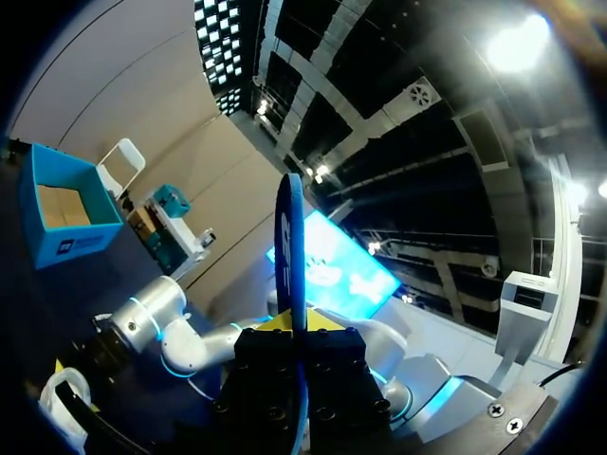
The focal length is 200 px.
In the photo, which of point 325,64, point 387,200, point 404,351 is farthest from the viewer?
point 387,200

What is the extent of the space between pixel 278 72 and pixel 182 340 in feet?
21.935

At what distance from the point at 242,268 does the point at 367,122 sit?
427.7 cm

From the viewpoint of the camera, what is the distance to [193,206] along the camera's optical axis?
80.24 inches

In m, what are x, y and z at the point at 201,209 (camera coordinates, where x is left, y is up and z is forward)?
(1.120, 0.261, 2.048)

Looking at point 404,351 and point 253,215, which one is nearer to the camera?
point 404,351

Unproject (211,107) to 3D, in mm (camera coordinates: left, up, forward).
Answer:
(1209, 1670, 2109)

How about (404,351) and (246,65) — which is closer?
(404,351)

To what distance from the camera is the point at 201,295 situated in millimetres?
1885

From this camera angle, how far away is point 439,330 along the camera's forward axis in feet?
6.097

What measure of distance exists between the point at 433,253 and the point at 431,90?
4.402 meters

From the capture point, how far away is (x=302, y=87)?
180.44 inches

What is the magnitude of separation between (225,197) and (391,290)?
6.219 ft

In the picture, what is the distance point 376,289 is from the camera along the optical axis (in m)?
1.422

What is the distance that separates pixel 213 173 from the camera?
2139 mm

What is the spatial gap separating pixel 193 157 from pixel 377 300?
251.3 centimetres

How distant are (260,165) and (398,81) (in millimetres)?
3320

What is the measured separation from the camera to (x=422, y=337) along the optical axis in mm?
1918

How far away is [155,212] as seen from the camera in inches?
61.00

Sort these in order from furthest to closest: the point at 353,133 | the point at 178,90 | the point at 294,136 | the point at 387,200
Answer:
the point at 294,136 > the point at 387,200 > the point at 353,133 > the point at 178,90

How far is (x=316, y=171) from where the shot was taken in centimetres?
670.9

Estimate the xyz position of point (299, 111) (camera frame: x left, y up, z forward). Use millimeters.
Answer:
(67, 3684, 5327)

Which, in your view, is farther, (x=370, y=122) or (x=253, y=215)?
(x=370, y=122)
